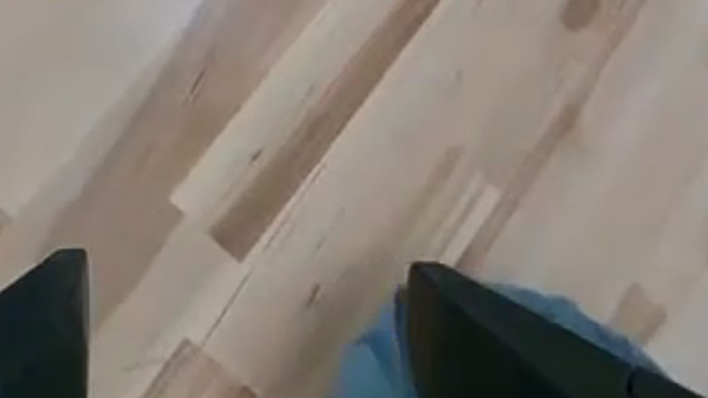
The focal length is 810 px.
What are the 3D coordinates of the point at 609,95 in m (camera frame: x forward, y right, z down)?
(0.467, 0.136, -0.057)

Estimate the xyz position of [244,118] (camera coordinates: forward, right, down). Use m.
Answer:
(0.361, -0.050, -0.037)

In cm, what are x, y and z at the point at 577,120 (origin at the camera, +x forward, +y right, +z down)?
(45.5, 11.6, -4.2)

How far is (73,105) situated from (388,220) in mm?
160

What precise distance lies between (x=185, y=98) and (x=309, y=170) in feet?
0.22

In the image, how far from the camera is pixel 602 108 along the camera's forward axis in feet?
1.52

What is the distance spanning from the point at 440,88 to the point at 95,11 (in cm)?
17.5

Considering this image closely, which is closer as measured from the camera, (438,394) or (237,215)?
(438,394)

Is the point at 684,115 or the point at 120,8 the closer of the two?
the point at 120,8

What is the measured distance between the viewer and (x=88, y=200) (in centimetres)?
32.6

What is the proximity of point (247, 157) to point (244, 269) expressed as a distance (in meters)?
0.05

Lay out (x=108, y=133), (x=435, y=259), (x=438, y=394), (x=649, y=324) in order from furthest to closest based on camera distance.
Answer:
1. (x=649, y=324)
2. (x=435, y=259)
3. (x=108, y=133)
4. (x=438, y=394)

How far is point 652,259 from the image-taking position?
482mm

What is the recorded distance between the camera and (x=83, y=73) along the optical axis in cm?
32.5

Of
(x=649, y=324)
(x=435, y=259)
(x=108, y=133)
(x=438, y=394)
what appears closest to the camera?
(x=438, y=394)

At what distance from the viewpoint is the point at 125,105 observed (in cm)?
33.4

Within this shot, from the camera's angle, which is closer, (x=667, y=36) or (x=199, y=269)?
(x=199, y=269)

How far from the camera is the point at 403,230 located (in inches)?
15.84

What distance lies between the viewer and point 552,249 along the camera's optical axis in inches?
17.61

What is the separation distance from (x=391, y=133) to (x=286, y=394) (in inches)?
5.23

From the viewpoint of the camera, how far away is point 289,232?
0.37 m

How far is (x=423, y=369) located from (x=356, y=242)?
284 mm

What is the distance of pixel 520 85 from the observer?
0.44 m
